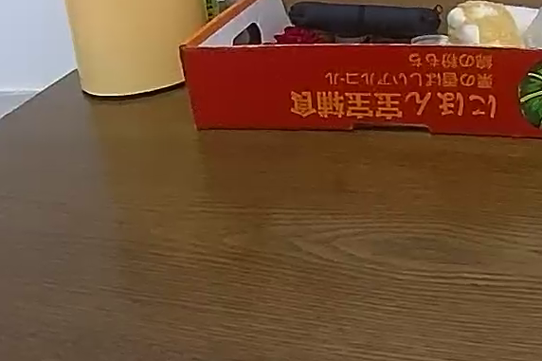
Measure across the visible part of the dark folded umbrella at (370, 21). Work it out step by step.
Real size ≈ 14.2 cm
Edge pixels: (289, 18), (440, 25)
Size in pixels = √((440 - 289)² + (25 - 18)²) = 151 px
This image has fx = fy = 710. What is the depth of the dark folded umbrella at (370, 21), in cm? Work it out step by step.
Depth = focal length · real size / size in pixels = 710 · 14.2 / 151 = 66.8 cm
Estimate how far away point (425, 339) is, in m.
0.323
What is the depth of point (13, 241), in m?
0.425
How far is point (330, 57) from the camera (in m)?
0.487
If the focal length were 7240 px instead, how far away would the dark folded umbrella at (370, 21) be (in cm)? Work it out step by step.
Depth = focal length · real size / size in pixels = 7240 · 14.2 / 151 = 680.8 cm
